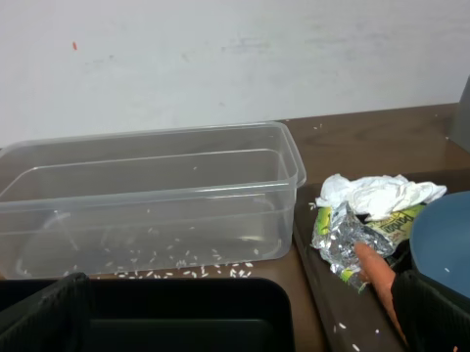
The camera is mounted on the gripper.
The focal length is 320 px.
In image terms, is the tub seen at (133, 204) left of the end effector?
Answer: yes
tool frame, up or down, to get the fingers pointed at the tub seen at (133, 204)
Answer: down
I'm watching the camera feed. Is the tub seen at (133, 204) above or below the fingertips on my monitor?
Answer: above
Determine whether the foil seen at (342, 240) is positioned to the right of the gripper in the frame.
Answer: yes
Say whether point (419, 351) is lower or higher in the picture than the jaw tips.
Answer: lower
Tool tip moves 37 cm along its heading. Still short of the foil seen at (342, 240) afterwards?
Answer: no
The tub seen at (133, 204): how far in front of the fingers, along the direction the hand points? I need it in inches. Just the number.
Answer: 6.1
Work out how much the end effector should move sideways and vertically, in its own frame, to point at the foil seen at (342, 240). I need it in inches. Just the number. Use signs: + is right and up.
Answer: 3.7, -4.6
